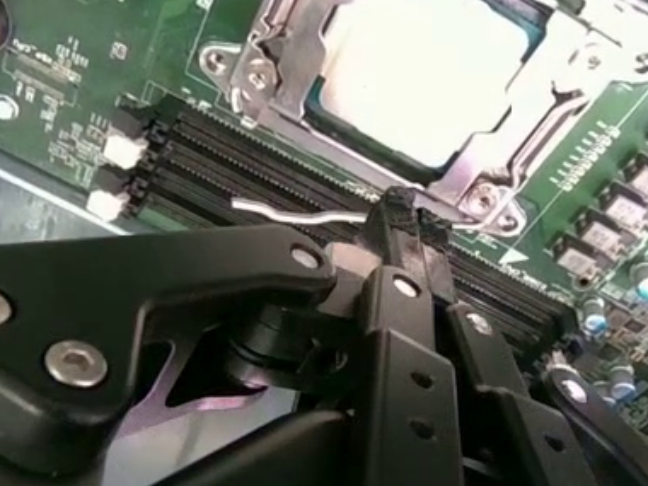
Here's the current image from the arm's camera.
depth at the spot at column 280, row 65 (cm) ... 17.7
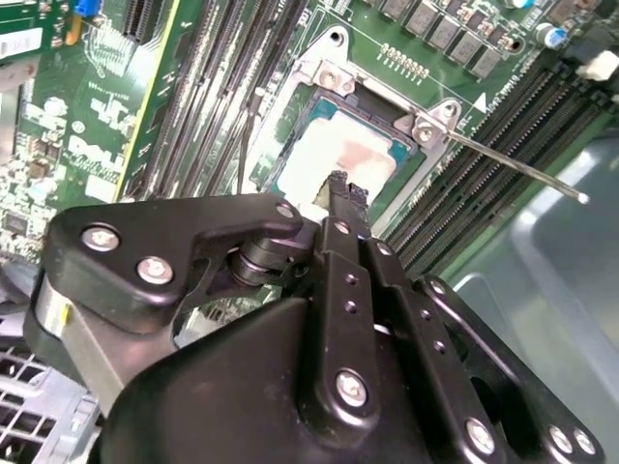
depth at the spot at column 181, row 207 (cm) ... 9.1
